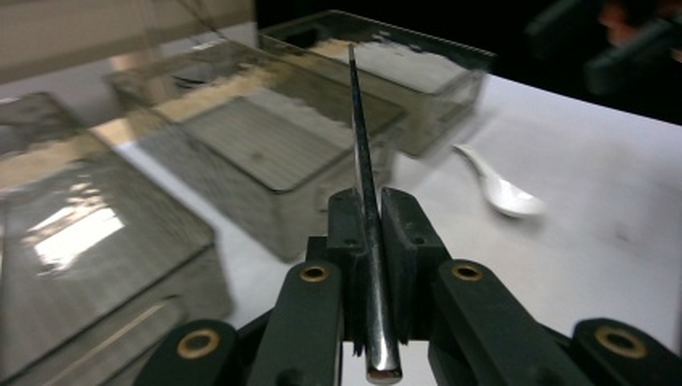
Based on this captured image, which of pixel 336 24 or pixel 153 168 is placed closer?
pixel 153 168

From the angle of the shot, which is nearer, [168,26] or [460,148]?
[460,148]

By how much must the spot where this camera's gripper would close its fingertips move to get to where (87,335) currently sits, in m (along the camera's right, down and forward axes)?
(-0.121, 0.055, 0.039)

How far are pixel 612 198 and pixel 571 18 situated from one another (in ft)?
0.634

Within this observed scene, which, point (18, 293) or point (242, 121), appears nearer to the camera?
point (18, 293)

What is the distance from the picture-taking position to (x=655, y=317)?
24.8 cm

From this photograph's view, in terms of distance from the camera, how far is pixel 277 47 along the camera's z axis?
0.432 meters

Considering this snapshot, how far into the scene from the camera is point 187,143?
0.279m

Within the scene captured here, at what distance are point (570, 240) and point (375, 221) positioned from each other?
10.58 inches

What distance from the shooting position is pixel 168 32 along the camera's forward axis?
1.522 meters

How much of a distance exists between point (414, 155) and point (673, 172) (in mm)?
279

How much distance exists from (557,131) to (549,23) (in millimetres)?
230

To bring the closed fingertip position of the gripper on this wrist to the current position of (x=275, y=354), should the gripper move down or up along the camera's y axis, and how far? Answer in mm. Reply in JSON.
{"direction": "down", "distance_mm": 16}

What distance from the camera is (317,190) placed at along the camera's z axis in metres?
0.249

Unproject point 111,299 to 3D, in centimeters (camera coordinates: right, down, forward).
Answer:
(-16.1, 7.5, 24.2)

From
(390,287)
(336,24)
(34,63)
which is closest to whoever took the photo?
(390,287)

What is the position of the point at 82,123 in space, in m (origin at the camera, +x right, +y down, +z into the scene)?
(-0.210, -0.057, 0.282)

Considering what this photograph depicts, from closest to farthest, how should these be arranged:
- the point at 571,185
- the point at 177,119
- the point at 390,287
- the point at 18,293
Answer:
the point at 390,287 < the point at 18,293 < the point at 571,185 < the point at 177,119

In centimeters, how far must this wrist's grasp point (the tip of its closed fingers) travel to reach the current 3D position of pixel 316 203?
14.5

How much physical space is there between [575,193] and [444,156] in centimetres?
13.2

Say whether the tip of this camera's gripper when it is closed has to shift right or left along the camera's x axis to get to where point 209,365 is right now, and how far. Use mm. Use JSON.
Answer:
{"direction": "left", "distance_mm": 29}

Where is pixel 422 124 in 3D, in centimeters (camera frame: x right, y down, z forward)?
(8.2, -6.9, 35.4)

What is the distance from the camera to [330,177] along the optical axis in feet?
0.830

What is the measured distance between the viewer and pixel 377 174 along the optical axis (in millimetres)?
314

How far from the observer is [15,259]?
265 mm

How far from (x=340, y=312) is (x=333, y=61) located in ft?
1.202

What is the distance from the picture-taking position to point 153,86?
38.0 centimetres
